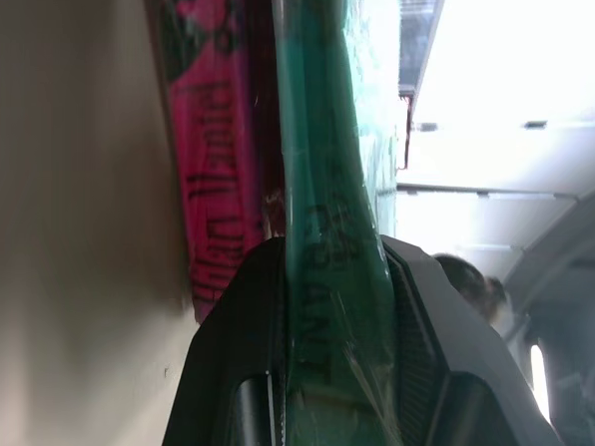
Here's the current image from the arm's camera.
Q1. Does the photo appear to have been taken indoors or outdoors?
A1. The photo appears to have been taken indoors.

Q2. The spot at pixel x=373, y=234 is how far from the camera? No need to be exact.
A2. 7 centimeters

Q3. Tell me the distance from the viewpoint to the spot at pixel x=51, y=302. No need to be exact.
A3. 8 centimeters

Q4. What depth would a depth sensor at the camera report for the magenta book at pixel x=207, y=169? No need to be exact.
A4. 9 centimeters

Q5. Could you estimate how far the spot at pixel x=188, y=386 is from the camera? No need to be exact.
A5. 6 centimeters

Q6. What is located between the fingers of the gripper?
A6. A green book-like object

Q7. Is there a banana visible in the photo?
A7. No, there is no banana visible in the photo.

